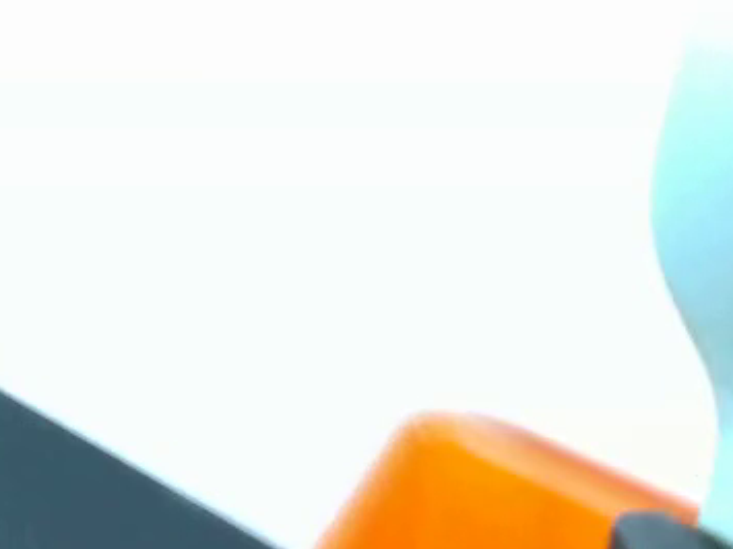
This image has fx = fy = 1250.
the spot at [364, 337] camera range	0.413 m
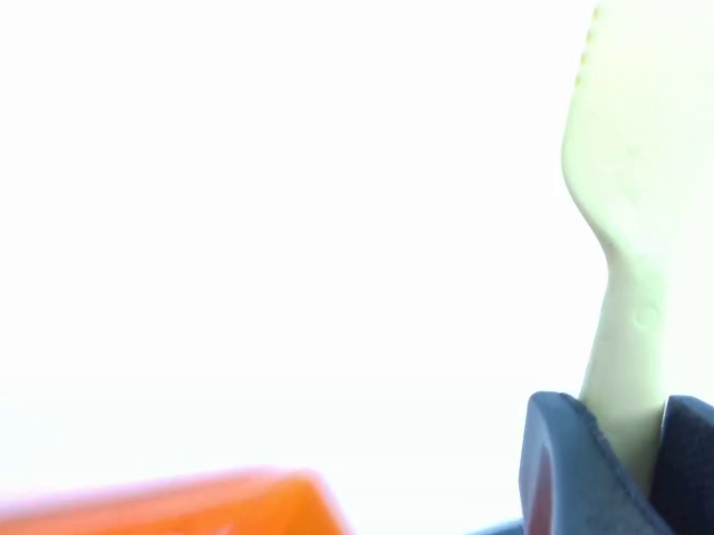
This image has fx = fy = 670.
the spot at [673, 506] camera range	0.106 m
